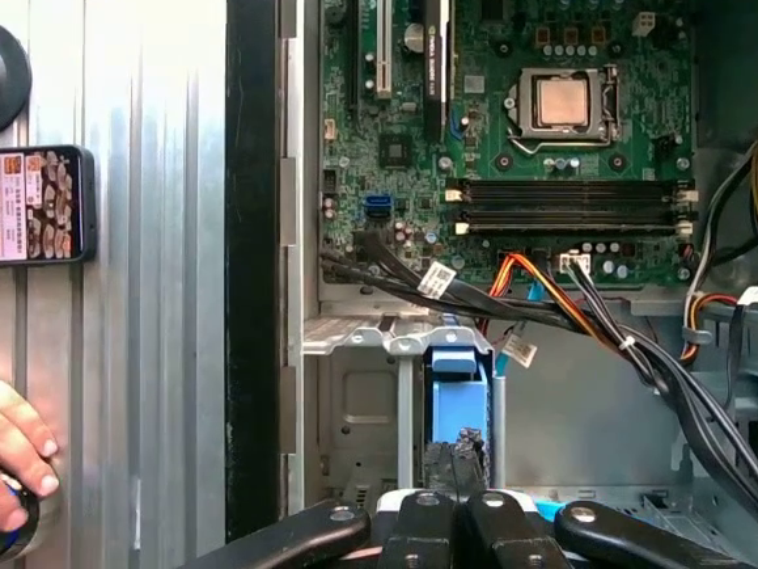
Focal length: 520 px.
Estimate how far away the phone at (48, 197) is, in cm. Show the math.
Actual size ≈ 7.9 cm
Edge pixels: (48, 146), (48, 264)
Size in pixels = 264 - 146 = 118 px
Depth = focal length * actual size / size in pixels = 520 * 7.9 / 118 = 34.8 cm
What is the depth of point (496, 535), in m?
0.100
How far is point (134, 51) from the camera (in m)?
0.355
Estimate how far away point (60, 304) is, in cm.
35.4
